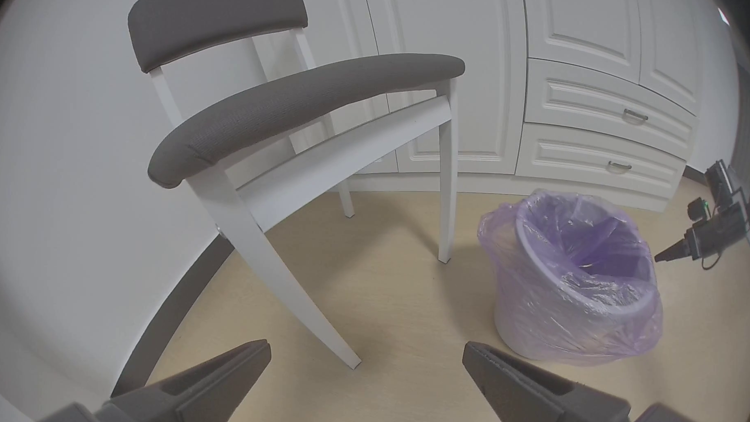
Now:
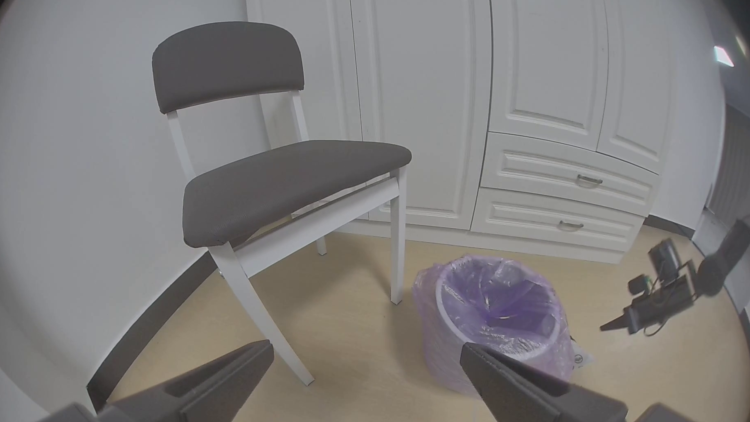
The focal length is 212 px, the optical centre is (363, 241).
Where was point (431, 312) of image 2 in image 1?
[517, 262]
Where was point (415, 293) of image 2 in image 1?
[480, 242]
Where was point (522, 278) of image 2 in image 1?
[605, 215]
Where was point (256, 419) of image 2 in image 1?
[297, 415]
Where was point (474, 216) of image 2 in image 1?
[518, 157]
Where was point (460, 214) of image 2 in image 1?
[503, 156]
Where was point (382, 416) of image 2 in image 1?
[448, 397]
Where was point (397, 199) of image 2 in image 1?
[448, 125]
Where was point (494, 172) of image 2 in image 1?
[538, 104]
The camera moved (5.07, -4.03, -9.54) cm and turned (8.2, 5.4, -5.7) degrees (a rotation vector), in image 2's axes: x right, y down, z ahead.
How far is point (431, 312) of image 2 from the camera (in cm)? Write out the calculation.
In image 1: (517, 262)
Lens distortion: too large to triangulate
Depth: about 33.1 cm
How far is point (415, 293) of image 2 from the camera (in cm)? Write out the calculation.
In image 1: (480, 242)
Lens distortion: too large to triangulate
Depth: about 40.4 cm
